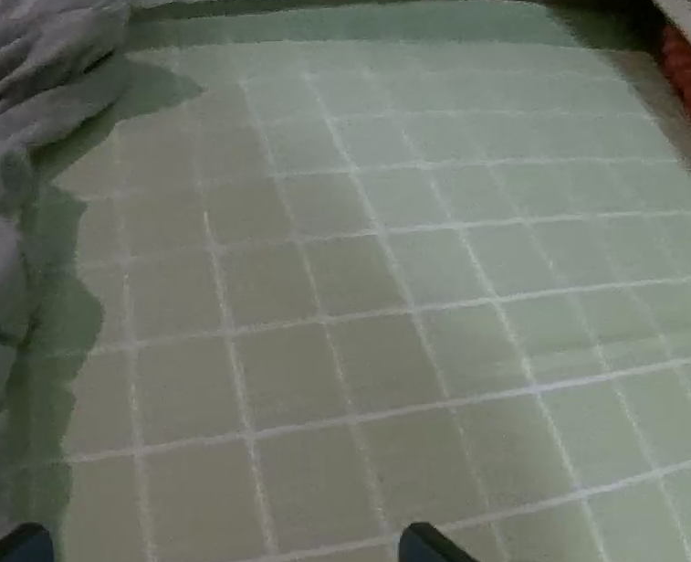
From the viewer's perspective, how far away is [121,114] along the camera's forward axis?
1.160ft

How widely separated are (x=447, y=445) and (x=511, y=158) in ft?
0.615

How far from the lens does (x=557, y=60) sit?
1.515ft

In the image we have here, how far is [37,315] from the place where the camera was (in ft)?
0.831

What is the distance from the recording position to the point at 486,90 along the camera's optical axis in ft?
1.357

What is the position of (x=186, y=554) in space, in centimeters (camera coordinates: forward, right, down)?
(19.7, -4.9, 8.5)

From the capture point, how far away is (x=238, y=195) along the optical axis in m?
0.316

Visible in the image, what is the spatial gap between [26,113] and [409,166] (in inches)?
7.66

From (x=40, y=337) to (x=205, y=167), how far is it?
12.3cm

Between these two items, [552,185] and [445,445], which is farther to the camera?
[552,185]

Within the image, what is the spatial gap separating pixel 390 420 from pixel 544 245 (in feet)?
0.430

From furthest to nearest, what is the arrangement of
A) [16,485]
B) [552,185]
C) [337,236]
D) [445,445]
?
[552,185], [337,236], [445,445], [16,485]

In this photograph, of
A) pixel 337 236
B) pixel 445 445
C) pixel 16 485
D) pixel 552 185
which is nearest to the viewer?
pixel 16 485

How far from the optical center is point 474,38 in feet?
1.523

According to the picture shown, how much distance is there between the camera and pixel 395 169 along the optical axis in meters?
0.344

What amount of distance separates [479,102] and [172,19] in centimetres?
21.3

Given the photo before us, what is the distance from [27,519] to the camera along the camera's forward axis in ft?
0.641

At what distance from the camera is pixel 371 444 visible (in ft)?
0.766

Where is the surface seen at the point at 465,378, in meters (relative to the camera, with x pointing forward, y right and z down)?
(0.259, 0.047, 0.037)

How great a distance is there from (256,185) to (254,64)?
0.392 feet

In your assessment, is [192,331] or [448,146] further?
[448,146]

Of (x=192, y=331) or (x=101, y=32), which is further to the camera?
(x=101, y=32)

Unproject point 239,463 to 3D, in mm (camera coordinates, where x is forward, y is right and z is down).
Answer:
(222, -35, 61)
